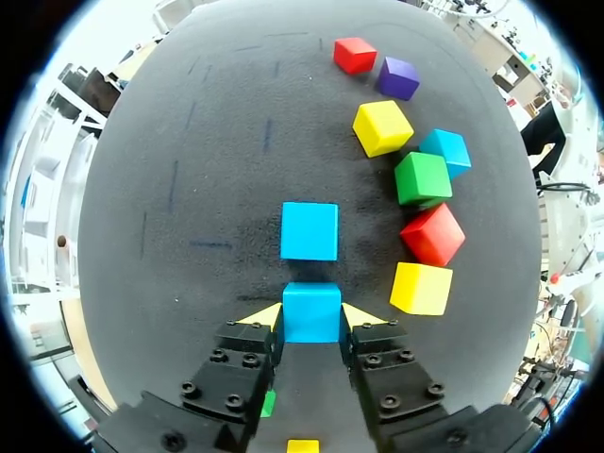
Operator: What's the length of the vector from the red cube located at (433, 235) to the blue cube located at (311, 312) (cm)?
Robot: Around 8.5 cm, point to point.
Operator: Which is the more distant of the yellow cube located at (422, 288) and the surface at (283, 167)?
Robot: The surface at (283, 167) is further.
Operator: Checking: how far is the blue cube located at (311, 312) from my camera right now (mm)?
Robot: Its depth is about 99 mm.
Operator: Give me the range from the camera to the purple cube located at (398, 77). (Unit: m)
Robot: About 0.122 m.
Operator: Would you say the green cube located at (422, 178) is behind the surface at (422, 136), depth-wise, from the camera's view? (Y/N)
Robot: N
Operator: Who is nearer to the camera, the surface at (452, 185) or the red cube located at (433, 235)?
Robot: The red cube located at (433, 235) is in front.
